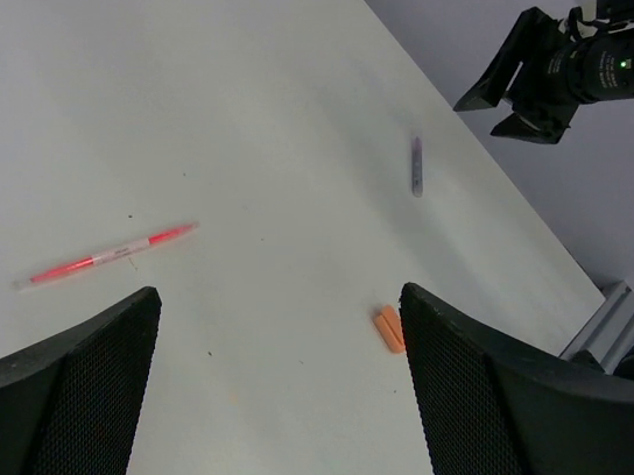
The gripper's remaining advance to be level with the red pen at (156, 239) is 171 mm.
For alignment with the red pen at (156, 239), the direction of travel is left.
